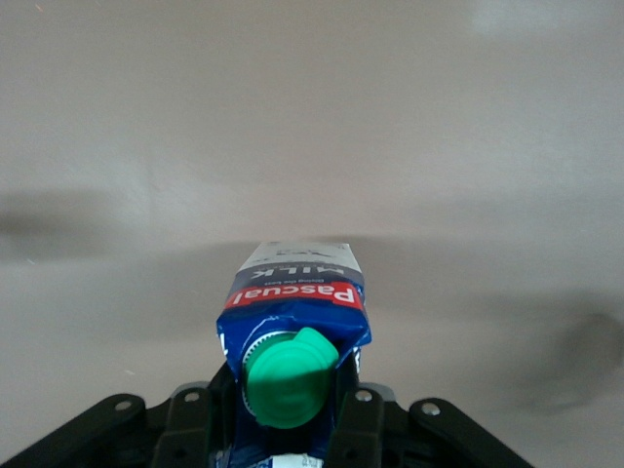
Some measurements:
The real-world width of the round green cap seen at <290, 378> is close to 3.0cm.
